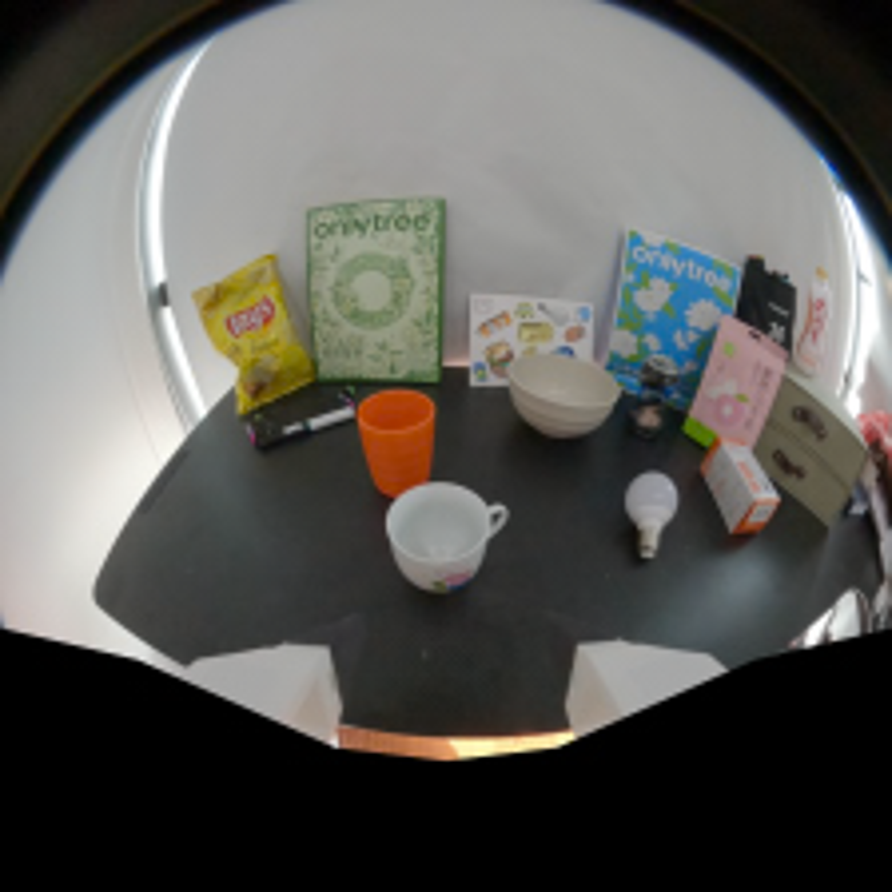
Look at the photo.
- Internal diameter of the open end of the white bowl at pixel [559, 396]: 14 centimeters
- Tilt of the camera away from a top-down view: 52°
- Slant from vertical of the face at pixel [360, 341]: 4°
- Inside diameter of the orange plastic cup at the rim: 7 centimeters
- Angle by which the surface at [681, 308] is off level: 89°
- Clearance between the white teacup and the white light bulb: 12 centimeters
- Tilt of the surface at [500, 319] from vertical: 16°
